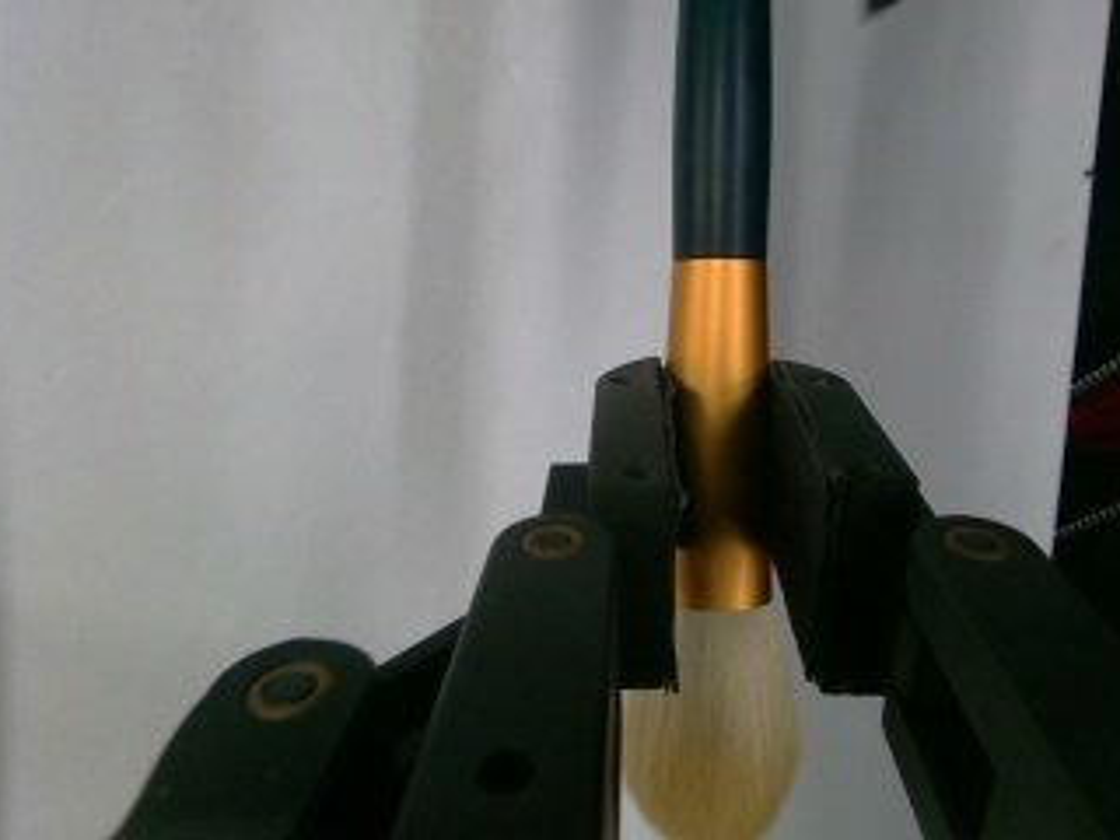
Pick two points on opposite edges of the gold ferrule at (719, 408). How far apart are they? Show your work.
True span: about 3.9 cm
Edge pixels: (719, 260), (719, 607)
Span in pixels = 607 - 260 = 347 px
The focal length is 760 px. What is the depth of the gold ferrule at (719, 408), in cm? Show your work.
Depth = focal length * true span / span in pixels = 760 * 3.9 / 347 = 8.5 cm
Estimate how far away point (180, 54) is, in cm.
18.2
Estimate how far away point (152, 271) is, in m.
0.188
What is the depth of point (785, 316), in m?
0.197
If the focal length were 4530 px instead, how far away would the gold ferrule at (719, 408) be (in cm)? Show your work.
Depth = focal length * true span / span in pixels = 4530 * 3.9 / 347 = 50.9 cm
